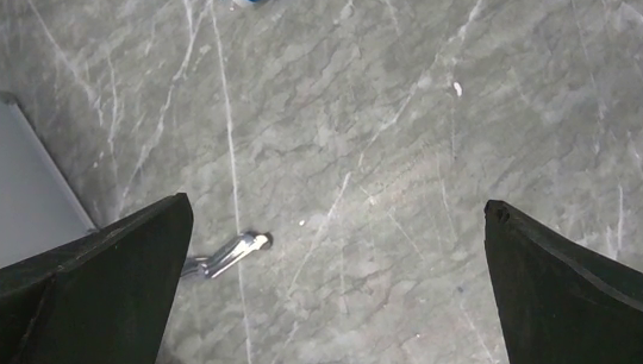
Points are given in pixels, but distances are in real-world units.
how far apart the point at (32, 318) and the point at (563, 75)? I get 262 millimetres.
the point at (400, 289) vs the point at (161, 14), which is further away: It's the point at (161, 14).
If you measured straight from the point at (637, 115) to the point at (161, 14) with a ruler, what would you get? That's roughly 311 millimetres.
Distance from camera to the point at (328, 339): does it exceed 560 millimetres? No
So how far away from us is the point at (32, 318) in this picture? About 82 millimetres.
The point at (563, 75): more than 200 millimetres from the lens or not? Yes
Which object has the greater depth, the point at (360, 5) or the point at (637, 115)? The point at (360, 5) sits farther back.
